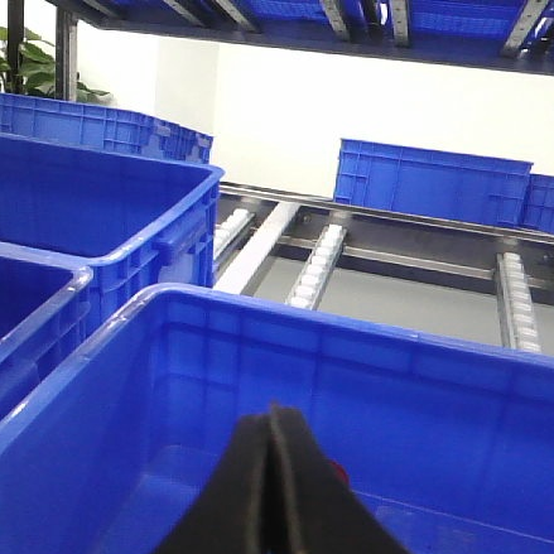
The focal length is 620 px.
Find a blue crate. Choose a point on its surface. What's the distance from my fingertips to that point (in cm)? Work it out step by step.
Where the fingertips would meet: pixel (273, 459), depth ≈ 11.7 cm
Blue crate: pixel (385, 177), depth ≈ 146.0 cm
Forward = object depth − fingertip depth = 146.0 − 11.7 = 134.3 cm
Right of the fingertips ≈ 29.8 cm
Down from the fingertips ≈ -29.3 cm
Distance = √(forward² + right² + down²) = √(134.3² + 29.8² + (-29.3)²) = 140.7 cm
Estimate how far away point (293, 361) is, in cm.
48.7
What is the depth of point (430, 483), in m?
0.500
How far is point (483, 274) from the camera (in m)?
1.085
